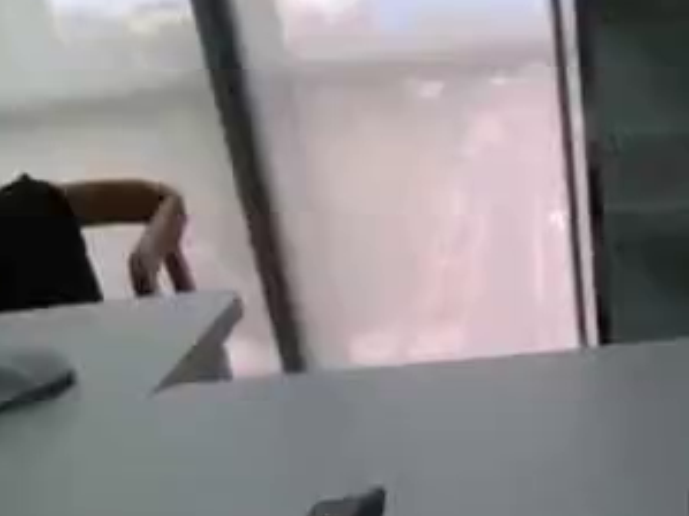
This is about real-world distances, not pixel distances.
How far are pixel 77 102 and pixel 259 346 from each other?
65.6 cm

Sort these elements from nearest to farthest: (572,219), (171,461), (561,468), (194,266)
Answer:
(561,468) < (171,461) < (572,219) < (194,266)

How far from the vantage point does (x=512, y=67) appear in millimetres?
1498

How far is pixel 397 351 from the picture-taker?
5.844 feet

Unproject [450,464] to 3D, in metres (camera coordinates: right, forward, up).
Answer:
(0.058, 0.405, -0.112)

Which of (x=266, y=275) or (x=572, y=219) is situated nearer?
(x=572, y=219)

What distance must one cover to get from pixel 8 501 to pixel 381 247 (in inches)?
50.13

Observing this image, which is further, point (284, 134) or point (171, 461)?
point (284, 134)

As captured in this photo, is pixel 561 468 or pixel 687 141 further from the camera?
pixel 687 141

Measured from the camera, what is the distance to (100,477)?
480mm

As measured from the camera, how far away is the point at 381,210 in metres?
1.68

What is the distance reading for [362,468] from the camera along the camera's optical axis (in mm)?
422

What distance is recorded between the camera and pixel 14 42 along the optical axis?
5.831ft

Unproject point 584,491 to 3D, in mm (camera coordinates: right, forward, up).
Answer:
(118, 357, -116)

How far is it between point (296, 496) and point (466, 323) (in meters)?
1.33

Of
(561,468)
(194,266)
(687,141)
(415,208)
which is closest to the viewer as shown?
(561,468)

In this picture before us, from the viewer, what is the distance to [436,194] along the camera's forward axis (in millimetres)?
1630

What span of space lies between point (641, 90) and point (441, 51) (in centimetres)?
42.7

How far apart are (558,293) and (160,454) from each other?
4.153 ft

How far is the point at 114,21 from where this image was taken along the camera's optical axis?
1710 mm

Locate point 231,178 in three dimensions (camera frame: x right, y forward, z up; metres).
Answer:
(-0.234, 1.757, 0.170)

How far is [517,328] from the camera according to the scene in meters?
1.67

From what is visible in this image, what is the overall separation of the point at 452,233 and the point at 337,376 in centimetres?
114.6
